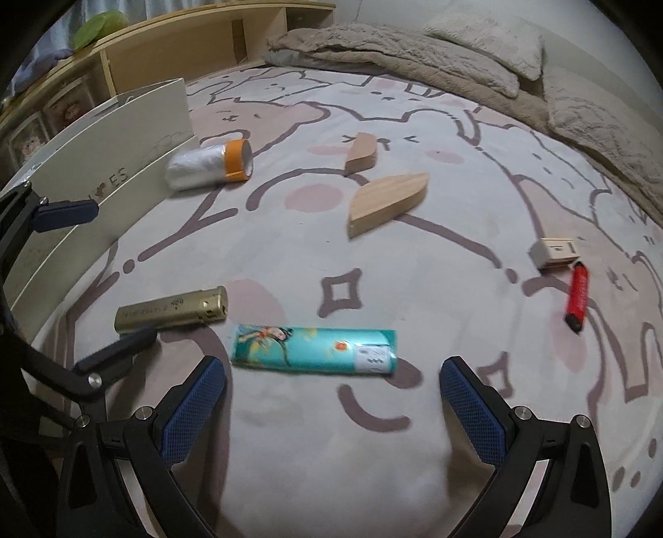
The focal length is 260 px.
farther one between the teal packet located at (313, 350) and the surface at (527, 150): surface at (527, 150)
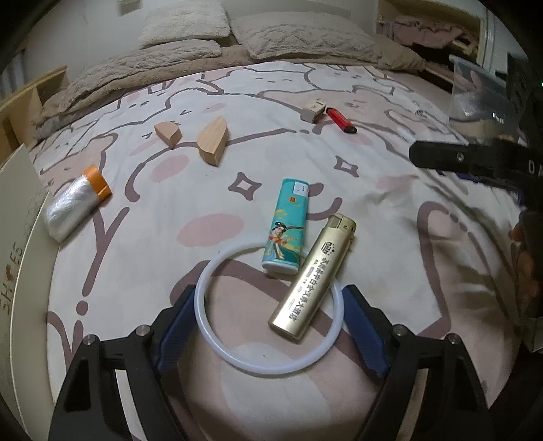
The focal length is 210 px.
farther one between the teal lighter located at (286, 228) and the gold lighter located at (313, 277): teal lighter
